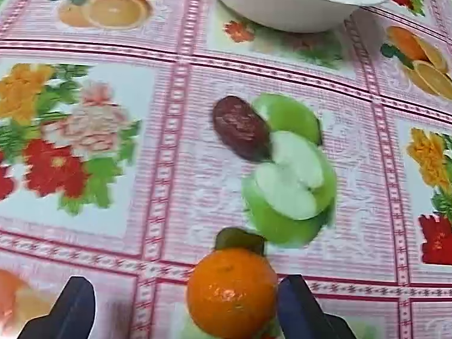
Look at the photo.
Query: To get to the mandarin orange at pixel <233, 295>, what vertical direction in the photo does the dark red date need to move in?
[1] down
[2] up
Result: [1]
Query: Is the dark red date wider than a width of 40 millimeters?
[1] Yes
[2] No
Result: [2]
